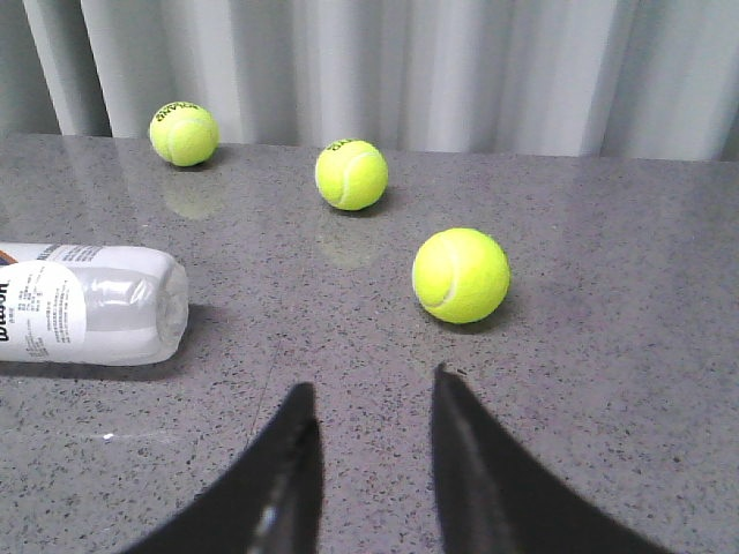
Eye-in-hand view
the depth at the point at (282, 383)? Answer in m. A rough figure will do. Close to 0.35 metres.
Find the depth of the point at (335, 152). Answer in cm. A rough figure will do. Around 51 centimetres.
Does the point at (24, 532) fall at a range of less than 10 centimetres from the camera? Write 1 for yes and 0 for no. 0
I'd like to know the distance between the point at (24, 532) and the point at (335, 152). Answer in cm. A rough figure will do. 35 centimetres or so.
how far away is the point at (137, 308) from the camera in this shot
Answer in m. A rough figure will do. Close to 0.33 metres.
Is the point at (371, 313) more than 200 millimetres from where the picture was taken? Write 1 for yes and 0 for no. 1
